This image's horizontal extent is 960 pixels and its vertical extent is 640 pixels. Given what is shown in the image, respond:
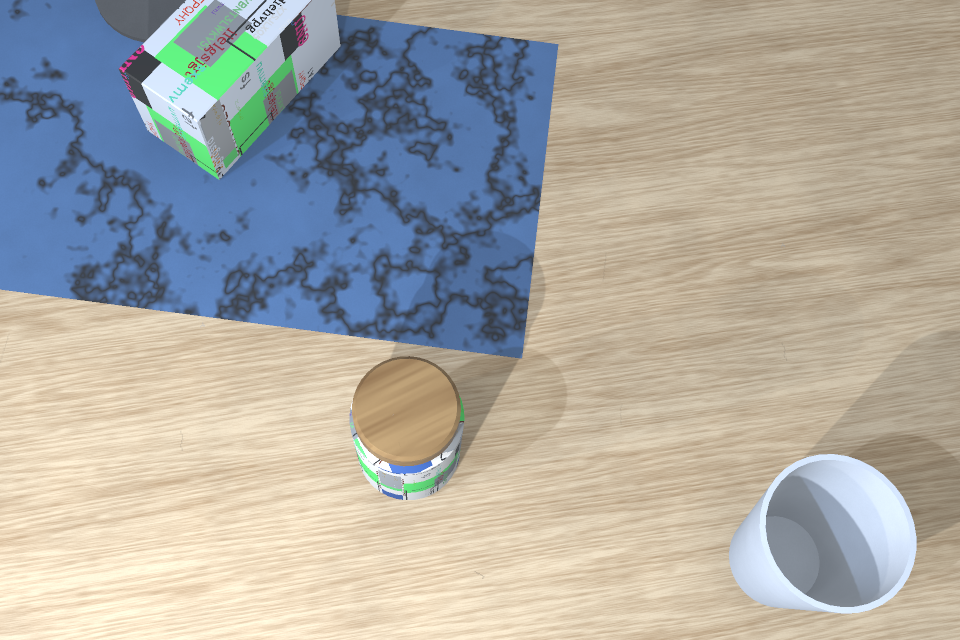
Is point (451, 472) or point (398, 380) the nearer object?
point (398, 380)

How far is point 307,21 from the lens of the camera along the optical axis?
2.203 feet

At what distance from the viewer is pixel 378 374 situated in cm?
55.4

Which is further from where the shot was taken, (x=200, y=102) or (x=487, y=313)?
(x=487, y=313)

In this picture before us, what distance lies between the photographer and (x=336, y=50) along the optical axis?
732 millimetres

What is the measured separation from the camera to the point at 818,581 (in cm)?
61.9

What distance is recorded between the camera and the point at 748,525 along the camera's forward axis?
57.1 cm

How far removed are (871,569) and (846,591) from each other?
0.019 metres

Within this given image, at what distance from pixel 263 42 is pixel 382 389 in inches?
9.28

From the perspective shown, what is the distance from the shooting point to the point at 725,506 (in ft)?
2.100

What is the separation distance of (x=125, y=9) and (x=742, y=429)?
0.489m

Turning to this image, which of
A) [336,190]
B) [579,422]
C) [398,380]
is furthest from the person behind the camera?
[336,190]

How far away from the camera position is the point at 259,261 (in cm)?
67.9

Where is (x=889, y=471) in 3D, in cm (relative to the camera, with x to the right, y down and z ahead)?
(24.6, 9.1, 65.2)

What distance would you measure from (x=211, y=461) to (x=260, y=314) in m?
0.094

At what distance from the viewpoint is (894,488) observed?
1.786 ft

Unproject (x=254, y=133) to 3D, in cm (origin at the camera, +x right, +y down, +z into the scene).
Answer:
(-14.5, -12.0, 69.9)

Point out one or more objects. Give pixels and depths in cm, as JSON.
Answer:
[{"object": "box", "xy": [227, 72], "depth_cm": 63.9}, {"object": "cup", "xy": [825, 539], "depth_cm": 61.9}]
